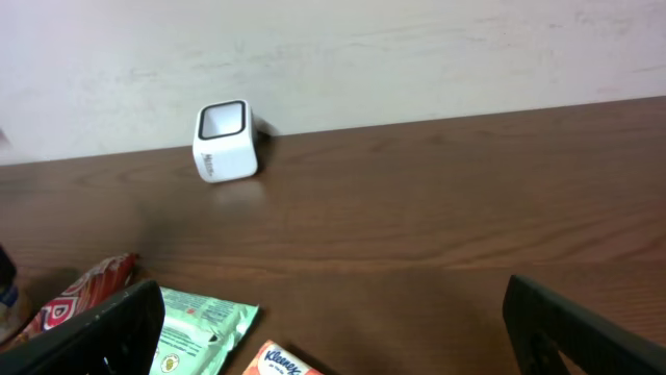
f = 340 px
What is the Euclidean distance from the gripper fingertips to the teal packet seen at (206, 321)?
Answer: 20.8 centimetres.
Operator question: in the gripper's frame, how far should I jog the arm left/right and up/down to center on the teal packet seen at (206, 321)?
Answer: 9.8 centimetres to the left; 13.5 centimetres down.
